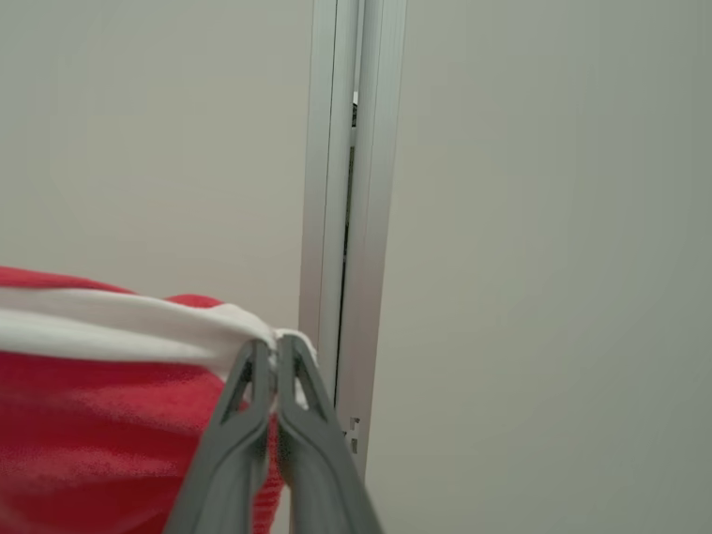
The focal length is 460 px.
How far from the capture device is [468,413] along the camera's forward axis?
0.41 metres

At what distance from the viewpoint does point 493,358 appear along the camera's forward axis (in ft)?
1.32

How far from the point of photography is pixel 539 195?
1.290ft

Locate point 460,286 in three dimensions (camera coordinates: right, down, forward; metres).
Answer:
(0.082, 0.017, 0.403)

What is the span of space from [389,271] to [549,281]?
121 mm

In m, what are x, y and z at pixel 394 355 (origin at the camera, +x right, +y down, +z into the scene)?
(0.032, 0.077, 0.410)

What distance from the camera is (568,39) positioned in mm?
386

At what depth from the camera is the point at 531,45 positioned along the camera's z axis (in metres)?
0.39

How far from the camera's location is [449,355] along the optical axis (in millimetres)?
405

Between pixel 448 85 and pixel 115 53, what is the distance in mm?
284

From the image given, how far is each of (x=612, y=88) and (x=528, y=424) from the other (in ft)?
0.86

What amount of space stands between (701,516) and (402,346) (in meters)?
0.26

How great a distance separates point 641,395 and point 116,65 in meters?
0.51

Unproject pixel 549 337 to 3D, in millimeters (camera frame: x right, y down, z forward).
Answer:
(149, 57, 396)

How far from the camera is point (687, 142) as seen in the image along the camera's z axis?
1.246 ft

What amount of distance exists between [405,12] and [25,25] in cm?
33.1

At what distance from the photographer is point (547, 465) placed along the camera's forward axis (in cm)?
39.9

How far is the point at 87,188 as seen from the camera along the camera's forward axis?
404mm
